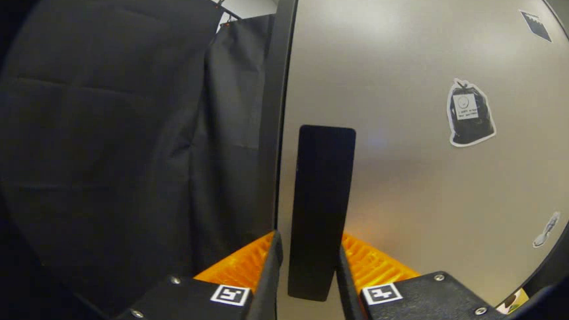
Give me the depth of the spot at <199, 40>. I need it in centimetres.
Estimated at 91.9 cm.

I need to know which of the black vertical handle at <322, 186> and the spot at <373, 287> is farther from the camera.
That's the black vertical handle at <322, 186>.

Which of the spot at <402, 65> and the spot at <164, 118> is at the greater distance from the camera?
the spot at <164, 118>

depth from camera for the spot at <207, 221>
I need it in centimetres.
It's roughly 76.8 cm from the lens.

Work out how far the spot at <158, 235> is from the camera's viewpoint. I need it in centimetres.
69.5 cm, roughly.

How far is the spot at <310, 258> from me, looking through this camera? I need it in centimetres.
The spot at <310, 258> sits about 11.7 cm away.

